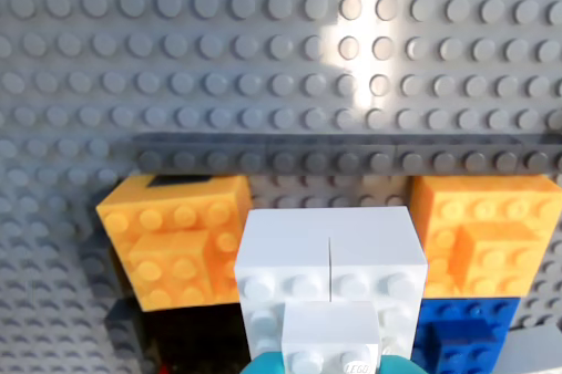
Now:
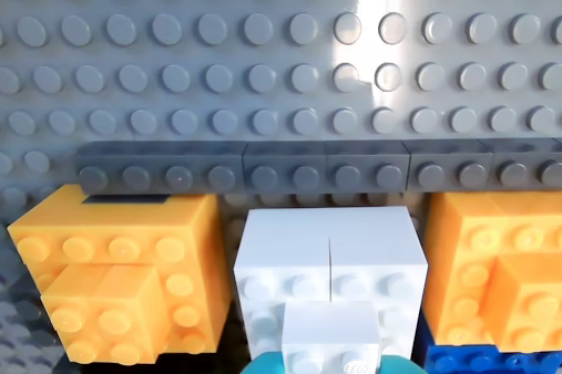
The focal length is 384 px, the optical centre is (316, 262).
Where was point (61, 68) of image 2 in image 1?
[125, 74]
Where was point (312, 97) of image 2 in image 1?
[320, 100]
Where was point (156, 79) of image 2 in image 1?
[200, 84]
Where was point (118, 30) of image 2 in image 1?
[172, 45]
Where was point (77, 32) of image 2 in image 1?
[140, 46]
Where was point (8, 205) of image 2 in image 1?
[71, 183]
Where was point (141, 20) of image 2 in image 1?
[191, 38]
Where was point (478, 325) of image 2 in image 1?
[447, 281]
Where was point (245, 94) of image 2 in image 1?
[268, 97]
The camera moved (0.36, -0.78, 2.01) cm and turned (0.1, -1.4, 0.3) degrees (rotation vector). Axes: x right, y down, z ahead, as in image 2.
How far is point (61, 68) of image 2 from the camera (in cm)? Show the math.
In image 1: (125, 74)
Lens distortion: small
Without the rotation = (125, 74) rotated by (-0.1, 1.4, -0.3) degrees = (136, 78)
Parallax in x = 136 - 61 = 75 px
Pixels from centre = 136 - 316 = -180 px
Depth = (focal length · move right - pixels from centre · move ahead) / parallax = (384 · 0.36 - (-180) · 2.01) / 75 = (138.24 - (-361.8)) / 75 = 500.04 / 75 = 6.7 cm
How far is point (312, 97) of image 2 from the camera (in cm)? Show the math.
In image 1: (320, 100)
Lens distortion: small
Without the rotation = (320, 100) rotated by (-0.1, 1.4, -0.3) degrees = (329, 101)
Parallax in x = 329 - 312 = 17 px
Pixels from centre = 329 - 316 = 13 px
Depth = (focal length · move right - pixels from centre · move ahead) / parallax = (384 · 0.36 - 13 · 2.01) / 17 = (138.24 - 26.13) / 17 = 112.11 / 17 = 6.6 cm
